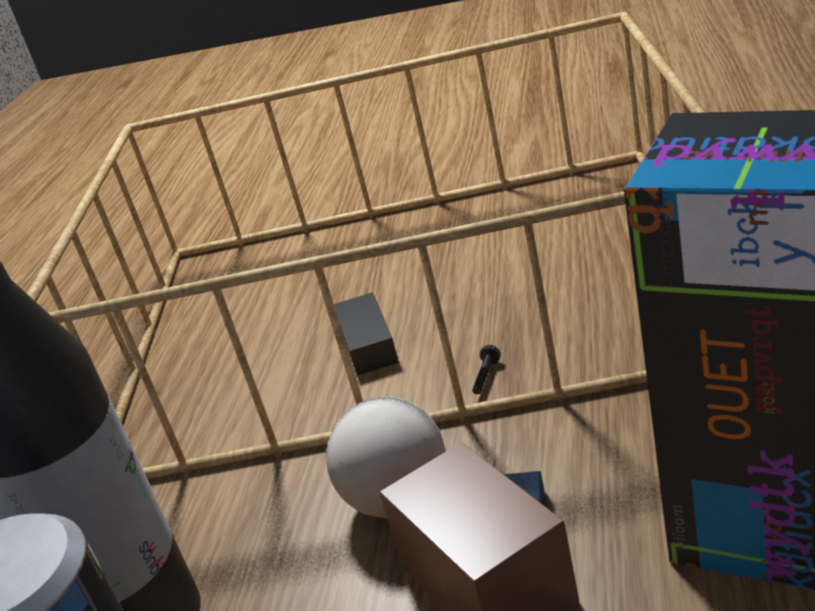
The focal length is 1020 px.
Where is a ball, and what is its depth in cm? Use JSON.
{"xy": [379, 450], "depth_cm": 45.5}
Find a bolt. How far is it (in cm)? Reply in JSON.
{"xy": [488, 359], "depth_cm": 56.7}
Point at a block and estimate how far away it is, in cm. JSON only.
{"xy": [479, 538], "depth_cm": 39.9}
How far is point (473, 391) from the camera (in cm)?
54.9
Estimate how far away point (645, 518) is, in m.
0.45
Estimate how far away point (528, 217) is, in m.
0.48
